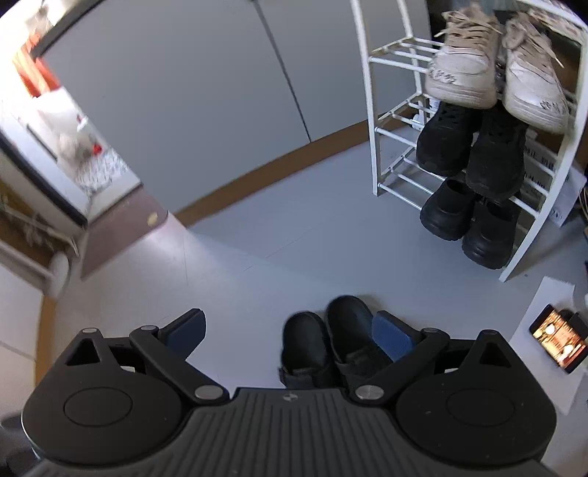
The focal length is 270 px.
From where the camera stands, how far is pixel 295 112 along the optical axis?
68.5cm

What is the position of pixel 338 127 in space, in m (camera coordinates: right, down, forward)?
(0.142, -0.369, 0.761)

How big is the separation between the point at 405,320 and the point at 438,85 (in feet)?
1.467

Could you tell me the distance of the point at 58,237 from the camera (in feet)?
3.462

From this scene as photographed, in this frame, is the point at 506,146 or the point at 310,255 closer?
the point at 506,146

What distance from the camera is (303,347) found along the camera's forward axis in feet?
1.751

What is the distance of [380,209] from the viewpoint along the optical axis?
2.248ft

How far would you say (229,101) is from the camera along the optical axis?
605 mm

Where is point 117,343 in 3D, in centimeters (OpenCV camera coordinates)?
(-6.0, 3.3, 7.6)

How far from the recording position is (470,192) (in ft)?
1.612

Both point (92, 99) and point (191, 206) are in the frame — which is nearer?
point (92, 99)

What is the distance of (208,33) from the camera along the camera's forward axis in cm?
44.9

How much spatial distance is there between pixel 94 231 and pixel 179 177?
2.767ft

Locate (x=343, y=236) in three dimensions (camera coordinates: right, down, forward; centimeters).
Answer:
(12.9, -2.9, 68.1)

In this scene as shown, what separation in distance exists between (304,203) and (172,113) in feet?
1.454

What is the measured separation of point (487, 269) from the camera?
50.8 cm

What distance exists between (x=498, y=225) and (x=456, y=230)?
0.313 feet

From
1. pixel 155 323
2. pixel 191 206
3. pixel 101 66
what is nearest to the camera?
pixel 101 66

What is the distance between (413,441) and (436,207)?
0.568 m

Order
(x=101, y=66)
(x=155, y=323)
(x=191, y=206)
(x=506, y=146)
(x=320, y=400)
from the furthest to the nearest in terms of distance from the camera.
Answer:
1. (x=191, y=206)
2. (x=155, y=323)
3. (x=101, y=66)
4. (x=506, y=146)
5. (x=320, y=400)

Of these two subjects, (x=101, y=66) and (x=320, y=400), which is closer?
(x=320, y=400)

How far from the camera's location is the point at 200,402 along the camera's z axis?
5.1 centimetres

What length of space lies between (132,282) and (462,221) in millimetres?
1009
